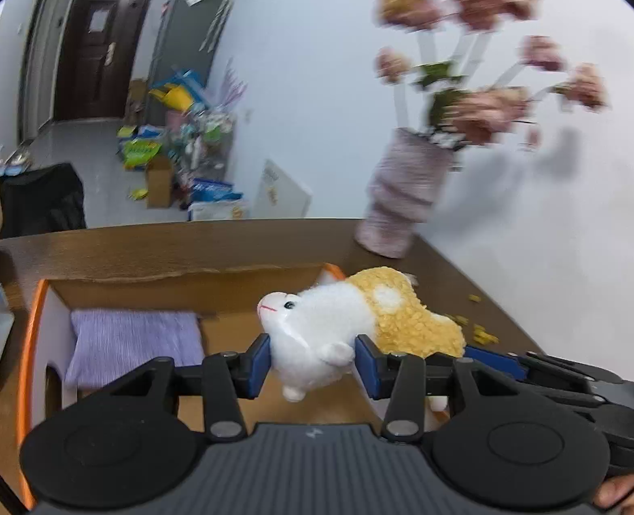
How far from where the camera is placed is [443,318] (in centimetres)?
17.6

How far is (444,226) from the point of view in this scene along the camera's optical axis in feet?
2.308

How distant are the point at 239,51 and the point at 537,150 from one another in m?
1.985

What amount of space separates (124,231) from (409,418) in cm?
45.9

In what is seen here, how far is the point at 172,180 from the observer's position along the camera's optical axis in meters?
1.789

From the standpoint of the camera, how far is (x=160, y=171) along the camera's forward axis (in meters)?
1.700

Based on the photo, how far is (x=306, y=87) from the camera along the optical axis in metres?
1.134

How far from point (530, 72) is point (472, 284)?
0.517m

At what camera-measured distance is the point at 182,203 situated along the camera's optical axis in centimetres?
182.0

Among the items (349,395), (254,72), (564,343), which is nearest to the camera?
(349,395)

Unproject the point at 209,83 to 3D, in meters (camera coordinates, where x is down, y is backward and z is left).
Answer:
(-1.531, -2.212, 0.933)

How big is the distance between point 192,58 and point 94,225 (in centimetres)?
169.1

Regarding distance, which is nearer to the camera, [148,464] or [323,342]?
[148,464]

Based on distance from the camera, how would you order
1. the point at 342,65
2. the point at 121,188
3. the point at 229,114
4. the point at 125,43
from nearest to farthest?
the point at 342,65
the point at 229,114
the point at 121,188
the point at 125,43

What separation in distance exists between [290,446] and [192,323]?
0.851ft

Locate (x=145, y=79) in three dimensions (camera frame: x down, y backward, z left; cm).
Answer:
(-239.9, -303.7, 227.1)

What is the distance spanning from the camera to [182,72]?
1.926 meters

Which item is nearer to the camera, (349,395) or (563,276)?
(349,395)

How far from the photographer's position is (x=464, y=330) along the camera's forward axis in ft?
1.509

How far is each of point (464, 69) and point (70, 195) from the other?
119.1 centimetres

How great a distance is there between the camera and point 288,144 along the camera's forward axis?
126.8 centimetres

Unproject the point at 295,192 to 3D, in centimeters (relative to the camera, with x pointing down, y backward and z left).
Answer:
(-26.9, -122.6, 9.0)
